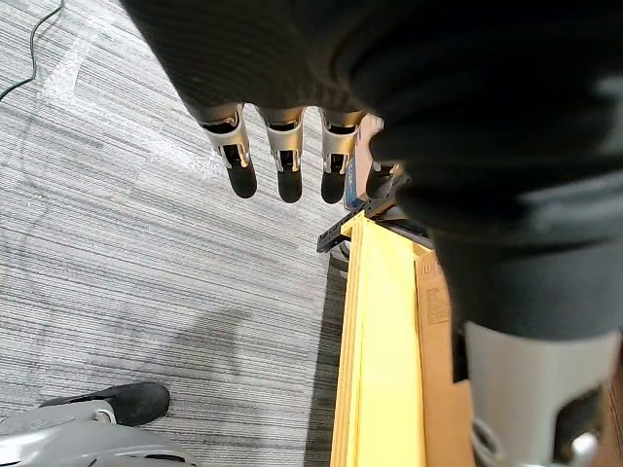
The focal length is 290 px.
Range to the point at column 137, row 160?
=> about 64.9cm
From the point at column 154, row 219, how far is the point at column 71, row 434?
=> about 49.9cm
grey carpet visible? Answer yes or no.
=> yes
